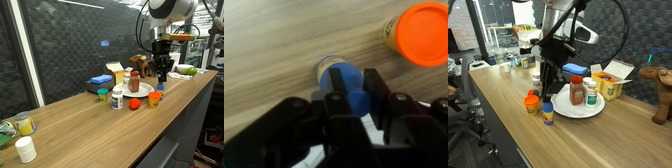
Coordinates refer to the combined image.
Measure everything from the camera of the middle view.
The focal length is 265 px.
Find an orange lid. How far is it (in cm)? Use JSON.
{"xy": [429, 33], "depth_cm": 20.9}
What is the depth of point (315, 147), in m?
0.24
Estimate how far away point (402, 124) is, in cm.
10.3
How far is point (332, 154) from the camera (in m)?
0.09
